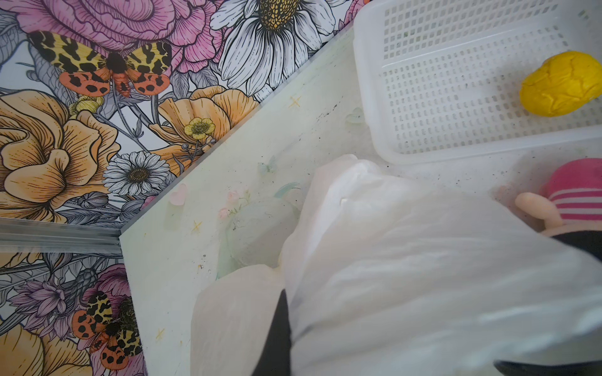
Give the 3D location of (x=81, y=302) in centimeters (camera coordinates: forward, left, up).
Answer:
(42.5, 42.5, -23.0)

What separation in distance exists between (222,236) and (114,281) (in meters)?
0.31

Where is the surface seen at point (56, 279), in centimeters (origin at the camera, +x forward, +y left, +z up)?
(41.5, 46.5, -18.1)

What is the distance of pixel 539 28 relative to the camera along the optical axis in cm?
33.7

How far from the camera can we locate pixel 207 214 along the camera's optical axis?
0.46 m

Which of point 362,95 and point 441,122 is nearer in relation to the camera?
point 362,95

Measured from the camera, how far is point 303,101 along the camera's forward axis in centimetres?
45.7

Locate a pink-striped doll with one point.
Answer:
(573,195)

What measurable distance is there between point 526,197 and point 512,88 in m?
0.17

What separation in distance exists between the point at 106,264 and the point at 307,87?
2.023 ft

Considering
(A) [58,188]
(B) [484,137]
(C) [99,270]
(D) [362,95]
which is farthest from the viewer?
(C) [99,270]

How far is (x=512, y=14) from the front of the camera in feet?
1.10

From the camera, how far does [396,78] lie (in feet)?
1.29

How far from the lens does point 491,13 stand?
33.5 cm

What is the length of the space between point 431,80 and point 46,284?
0.79 metres

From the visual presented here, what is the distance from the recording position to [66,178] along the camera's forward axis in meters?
0.40

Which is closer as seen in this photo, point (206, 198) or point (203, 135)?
point (206, 198)

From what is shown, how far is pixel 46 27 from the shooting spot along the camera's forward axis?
25.8 centimetres
